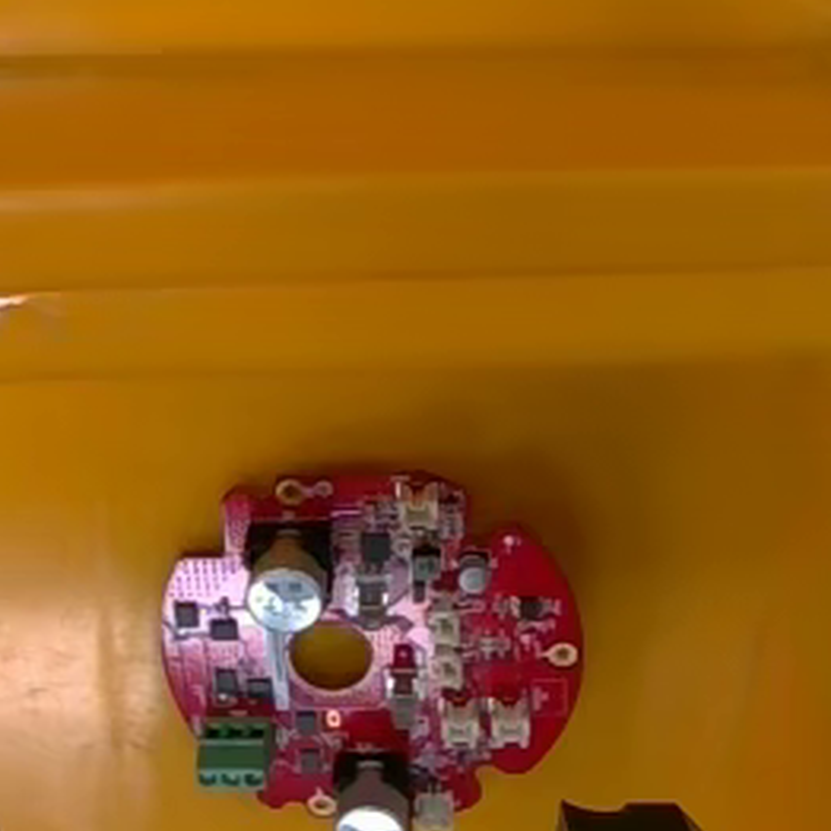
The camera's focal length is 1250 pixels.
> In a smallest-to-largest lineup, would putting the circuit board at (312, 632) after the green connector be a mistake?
no
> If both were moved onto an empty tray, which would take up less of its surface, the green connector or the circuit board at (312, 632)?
the green connector
